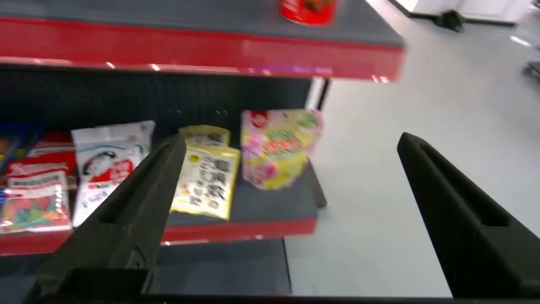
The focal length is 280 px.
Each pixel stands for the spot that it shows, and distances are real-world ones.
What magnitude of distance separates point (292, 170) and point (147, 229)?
584 mm

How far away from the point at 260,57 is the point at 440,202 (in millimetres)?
249

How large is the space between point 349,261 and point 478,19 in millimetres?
3756

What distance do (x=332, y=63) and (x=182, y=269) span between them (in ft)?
2.786

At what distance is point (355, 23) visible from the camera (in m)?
0.339

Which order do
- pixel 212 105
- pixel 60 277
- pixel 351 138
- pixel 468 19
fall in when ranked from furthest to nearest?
1. pixel 468 19
2. pixel 351 138
3. pixel 212 105
4. pixel 60 277

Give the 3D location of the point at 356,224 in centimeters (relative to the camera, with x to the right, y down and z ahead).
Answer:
(40.1, 32.5, 128.5)

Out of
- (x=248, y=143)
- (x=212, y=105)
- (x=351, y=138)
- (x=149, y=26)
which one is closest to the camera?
(x=149, y=26)

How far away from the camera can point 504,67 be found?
2.637 metres

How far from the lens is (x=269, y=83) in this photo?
72.0 centimetres

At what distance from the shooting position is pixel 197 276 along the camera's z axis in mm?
908

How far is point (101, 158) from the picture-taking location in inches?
24.20

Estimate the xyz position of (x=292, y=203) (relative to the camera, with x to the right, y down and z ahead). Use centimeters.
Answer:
(5.4, 11.9, 66.1)

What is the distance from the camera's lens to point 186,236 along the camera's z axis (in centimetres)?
60.6

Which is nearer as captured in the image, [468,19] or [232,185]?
[232,185]

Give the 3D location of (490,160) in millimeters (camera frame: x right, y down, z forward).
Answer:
(1393, 42, 1747)

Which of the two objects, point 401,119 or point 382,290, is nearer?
point 382,290

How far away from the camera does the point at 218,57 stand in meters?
0.292

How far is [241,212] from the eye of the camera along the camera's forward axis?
0.625 meters

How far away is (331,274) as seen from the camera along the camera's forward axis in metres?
1.107

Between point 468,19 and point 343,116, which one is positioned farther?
point 468,19

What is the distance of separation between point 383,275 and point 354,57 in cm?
108.3

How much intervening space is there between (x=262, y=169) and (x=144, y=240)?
546mm
